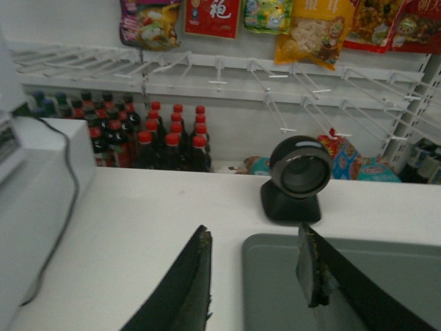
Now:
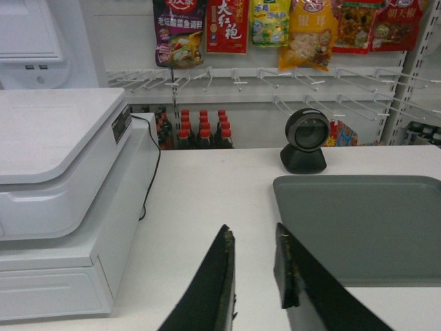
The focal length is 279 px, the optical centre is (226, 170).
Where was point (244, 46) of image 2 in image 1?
[233, 29]
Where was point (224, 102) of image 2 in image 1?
[205, 96]
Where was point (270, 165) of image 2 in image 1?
[245, 205]
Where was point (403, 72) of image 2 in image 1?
[423, 79]
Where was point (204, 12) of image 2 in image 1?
out of view
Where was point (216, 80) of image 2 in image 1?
[196, 68]
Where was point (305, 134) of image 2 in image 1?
[297, 169]
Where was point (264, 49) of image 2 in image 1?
[258, 36]
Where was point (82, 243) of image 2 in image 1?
out of view
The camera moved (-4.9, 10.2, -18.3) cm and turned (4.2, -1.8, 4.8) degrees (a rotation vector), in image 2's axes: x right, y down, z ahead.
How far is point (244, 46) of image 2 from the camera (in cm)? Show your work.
In image 1: (233, 29)
Lens distortion: small
With the camera's turn undone = (233, 29) rotated by (-4.2, 1.8, -4.8) degrees = (231, 53)
Disparity in x = 231 - 244 = -13 px
Pixels from centre = 231 - 226 = 5 px
Depth = (focal length × move right - pixels from centre × move ahead) / disparity = (279 × (-4.9) - 5 × (-18.3)) / (-13) = (-1367.1 - (-91.5)) / (-13) = -1275.6 / (-13) = 98.1 cm
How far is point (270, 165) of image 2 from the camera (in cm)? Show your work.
In image 1: (245, 205)
Lens distortion: small
With the camera's turn undone = (245, 205) rotated by (-4.2, 1.8, -4.8) degrees = (258, 224)
Disparity in y = 224 - 165 = 59 px
Pixels from centre = 224 - 170 = 54 px
Depth = (focal length × move down - pixels from centre × move ahead) / disparity = (279 × 10.2 - 54 × (-18.3)) / 59 = (2845.8 - (-988.2)) / 59 = 3834 / 59 = 65.0 cm
